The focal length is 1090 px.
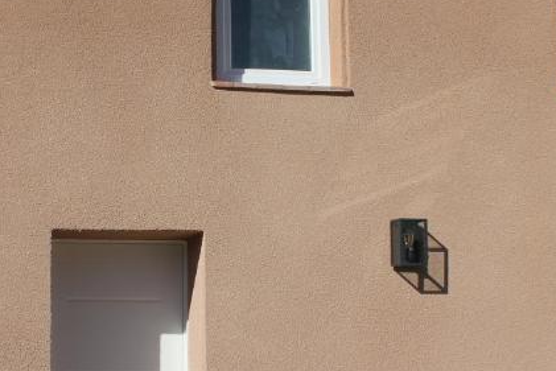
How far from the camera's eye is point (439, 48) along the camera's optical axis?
24.2ft

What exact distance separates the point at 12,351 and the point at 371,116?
108 inches

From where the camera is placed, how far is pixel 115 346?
705 cm

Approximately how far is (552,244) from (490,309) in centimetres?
64

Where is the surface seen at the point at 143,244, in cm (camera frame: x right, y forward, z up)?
(-89, 715, -39)

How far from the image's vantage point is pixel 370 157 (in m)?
7.14

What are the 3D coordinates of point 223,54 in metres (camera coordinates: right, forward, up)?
(-0.36, 7.18, 0.86)

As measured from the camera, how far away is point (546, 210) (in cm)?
748

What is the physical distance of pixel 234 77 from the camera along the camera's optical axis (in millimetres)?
7187

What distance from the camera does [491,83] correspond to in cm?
747

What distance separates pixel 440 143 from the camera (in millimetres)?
7286

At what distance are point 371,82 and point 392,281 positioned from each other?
130cm

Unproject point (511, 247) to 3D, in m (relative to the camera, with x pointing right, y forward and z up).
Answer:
(1.54, 7.36, -0.41)

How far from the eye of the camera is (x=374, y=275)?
23.1 feet

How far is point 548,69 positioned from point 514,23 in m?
0.39

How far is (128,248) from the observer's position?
7133 mm

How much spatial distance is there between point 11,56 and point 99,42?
553mm

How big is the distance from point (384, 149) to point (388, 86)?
425 millimetres
